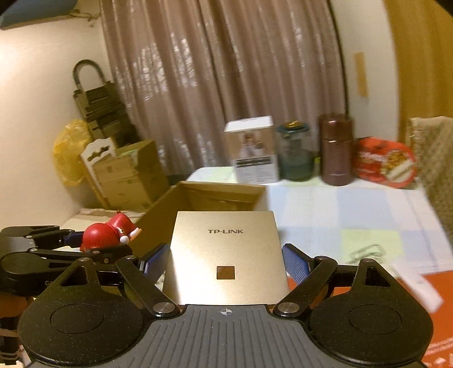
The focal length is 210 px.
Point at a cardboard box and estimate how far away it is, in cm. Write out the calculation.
Pixel: (250, 142)
Endpoints: (229, 155), (274, 148)
Size in pixels = sqrt((274 - 229)^2 + (155 - 148)^2) = 46 px
Real size: about 13.4 cm
Depth = focal length * real size / size in pixels = 210 * 13.4 / 46 = 61.2 cm
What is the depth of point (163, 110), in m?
1.630
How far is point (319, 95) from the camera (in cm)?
122.2
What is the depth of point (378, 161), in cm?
49.2
